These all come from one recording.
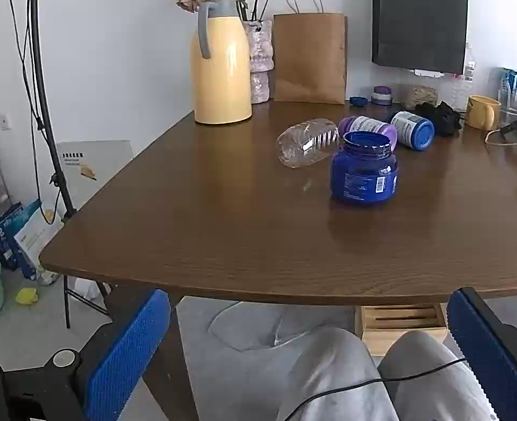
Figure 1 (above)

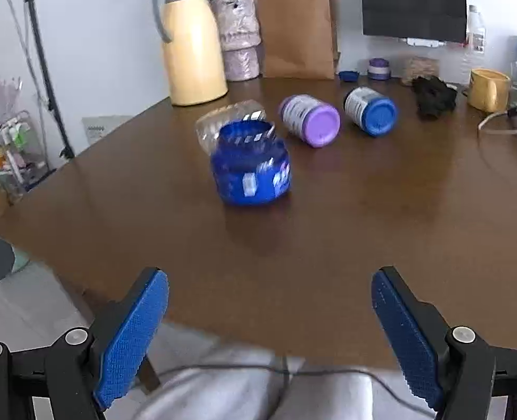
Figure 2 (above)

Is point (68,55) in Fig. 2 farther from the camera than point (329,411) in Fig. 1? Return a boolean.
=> True
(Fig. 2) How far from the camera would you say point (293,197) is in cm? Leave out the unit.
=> 37.1
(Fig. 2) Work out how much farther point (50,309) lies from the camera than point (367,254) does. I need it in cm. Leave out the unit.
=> 85.8
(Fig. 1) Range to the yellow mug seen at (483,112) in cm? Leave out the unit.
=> 65.4
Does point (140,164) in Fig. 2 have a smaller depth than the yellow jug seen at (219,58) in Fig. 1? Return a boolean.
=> True
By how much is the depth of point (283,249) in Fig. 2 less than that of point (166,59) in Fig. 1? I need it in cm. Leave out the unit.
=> 67.1
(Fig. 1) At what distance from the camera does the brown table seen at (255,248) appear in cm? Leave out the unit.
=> 35.3
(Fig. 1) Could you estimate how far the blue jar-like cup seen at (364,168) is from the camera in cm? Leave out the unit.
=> 37.8
